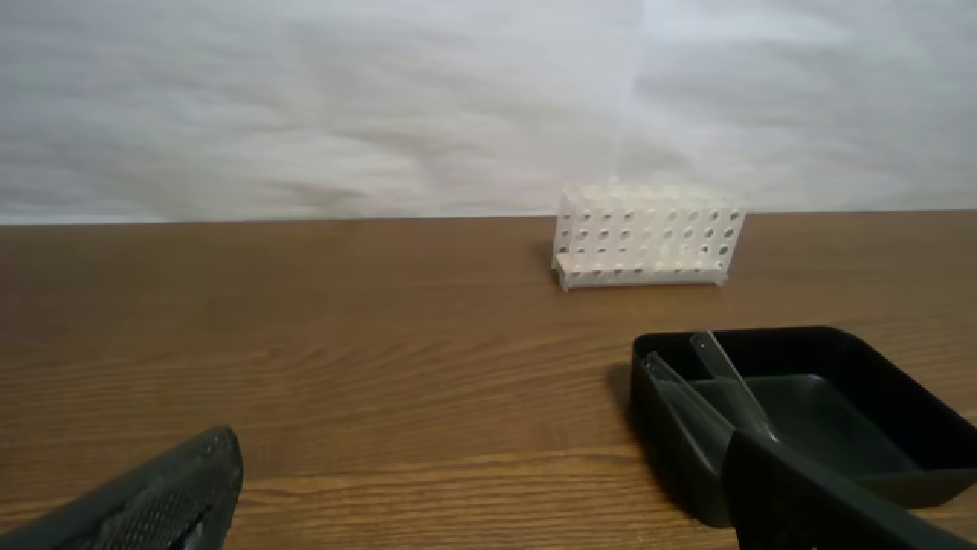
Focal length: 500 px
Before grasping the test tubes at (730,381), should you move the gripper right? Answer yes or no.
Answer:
Yes
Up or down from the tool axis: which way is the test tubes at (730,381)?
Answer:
Down
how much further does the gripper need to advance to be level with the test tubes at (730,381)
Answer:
241mm
